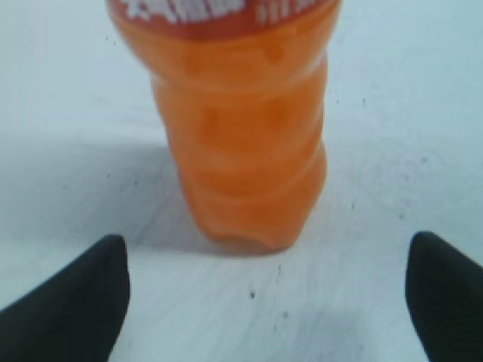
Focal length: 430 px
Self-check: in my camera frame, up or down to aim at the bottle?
Shift up.
